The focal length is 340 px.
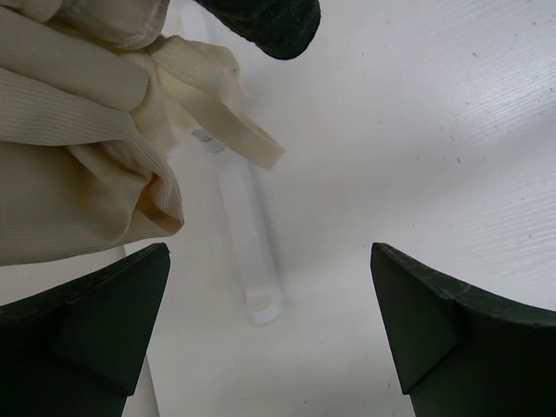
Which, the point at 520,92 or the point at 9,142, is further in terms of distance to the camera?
the point at 520,92

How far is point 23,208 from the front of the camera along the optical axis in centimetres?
8.8

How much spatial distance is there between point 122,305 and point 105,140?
52 mm

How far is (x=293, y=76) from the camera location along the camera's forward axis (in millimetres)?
333

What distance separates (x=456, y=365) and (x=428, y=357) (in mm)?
15

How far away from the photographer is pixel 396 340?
11.8 cm

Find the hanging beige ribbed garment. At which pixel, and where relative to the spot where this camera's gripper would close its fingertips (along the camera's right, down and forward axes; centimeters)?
(78,165), offset (-5.5, -3.1, -4.7)

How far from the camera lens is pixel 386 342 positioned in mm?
282

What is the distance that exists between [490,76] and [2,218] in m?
0.315

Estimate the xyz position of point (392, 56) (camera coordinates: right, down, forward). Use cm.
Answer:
(9.8, -13.8, 29.6)

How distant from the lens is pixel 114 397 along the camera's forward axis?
4.04 inches

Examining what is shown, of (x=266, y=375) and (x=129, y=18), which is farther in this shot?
(x=266, y=375)

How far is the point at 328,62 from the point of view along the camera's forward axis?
319mm

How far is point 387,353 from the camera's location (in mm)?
282

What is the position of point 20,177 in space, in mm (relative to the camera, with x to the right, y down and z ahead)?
(-68, -9, 88)

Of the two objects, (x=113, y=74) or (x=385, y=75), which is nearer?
(x=113, y=74)

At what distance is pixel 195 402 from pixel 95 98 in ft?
1.150

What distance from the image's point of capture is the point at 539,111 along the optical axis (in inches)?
9.84
